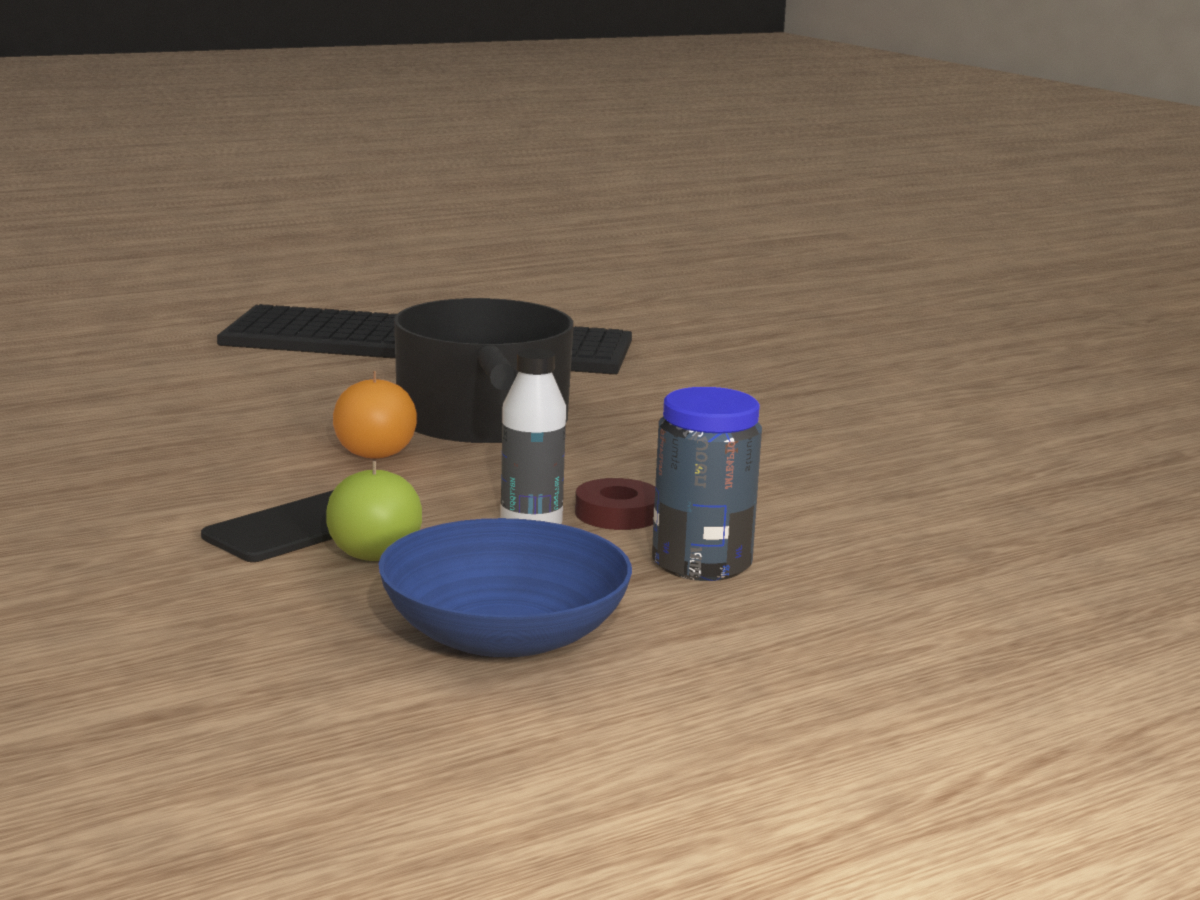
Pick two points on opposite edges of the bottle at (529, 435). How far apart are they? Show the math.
Physical size: about 5.0 cm
Edge pixels: (502, 435), (564, 436)
Apparent size = sqrt((564 - 502)^2 + (436 - 435)^2) = 62 px
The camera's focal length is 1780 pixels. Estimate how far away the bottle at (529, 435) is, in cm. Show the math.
Depth = focal length * physical size / apparent size = 1780 * 5.0 / 62 = 143.5 cm
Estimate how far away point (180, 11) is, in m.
4.249
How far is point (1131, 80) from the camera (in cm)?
418.6
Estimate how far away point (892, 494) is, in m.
1.553
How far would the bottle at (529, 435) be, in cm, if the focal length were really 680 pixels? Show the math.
Depth = focal length * physical size / apparent size = 680 * 5.0 / 62 = 54.8 cm
